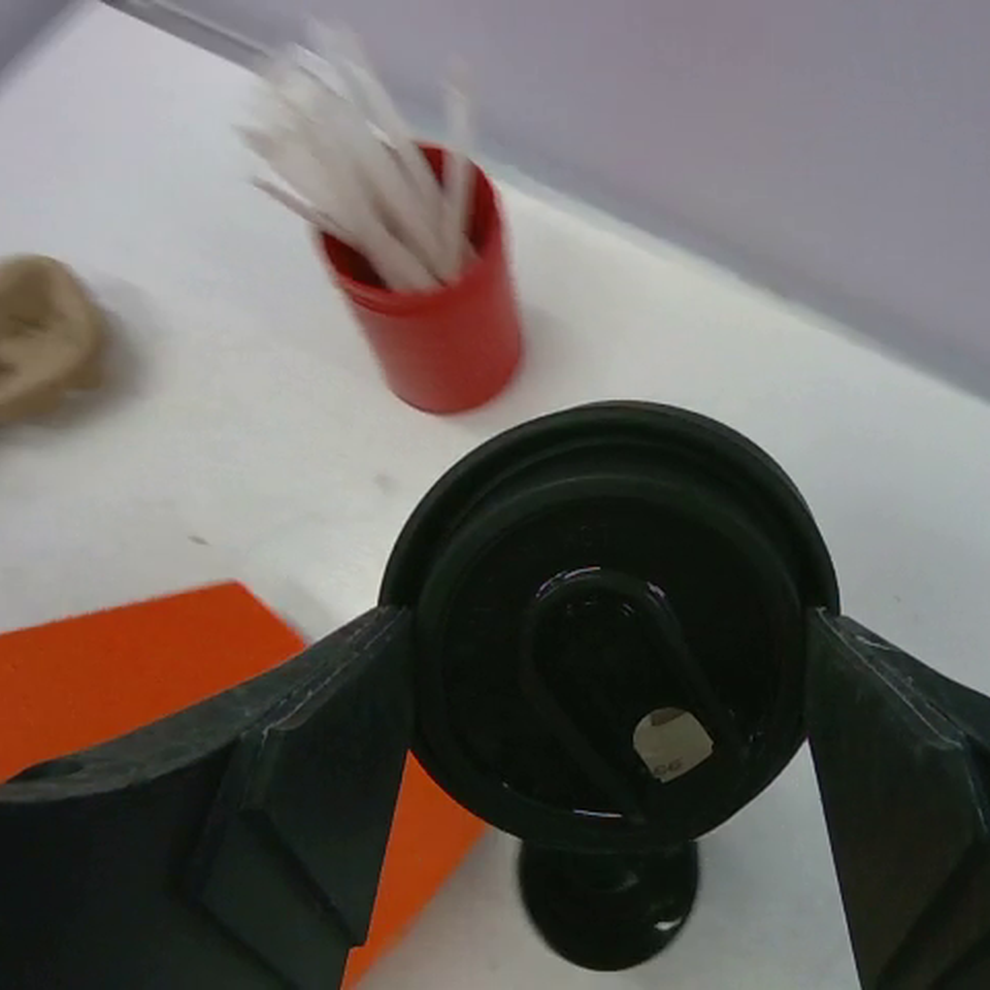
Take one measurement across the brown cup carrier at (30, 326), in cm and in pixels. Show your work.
Physical size: about 10.7 cm
Edge pixels: (30, 256), (30, 415)
Size in the image = 415 - 256 = 159 px
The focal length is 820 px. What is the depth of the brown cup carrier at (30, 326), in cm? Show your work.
Depth = focal length * physical size / size in the image = 820 * 10.7 / 159 = 55.2 cm
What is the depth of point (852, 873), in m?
0.115
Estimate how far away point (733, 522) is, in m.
0.138
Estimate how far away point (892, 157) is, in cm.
47.1
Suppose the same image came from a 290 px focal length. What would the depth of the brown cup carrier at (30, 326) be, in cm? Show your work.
Depth = focal length * physical size / size in the image = 290 * 10.7 / 159 = 19.5 cm
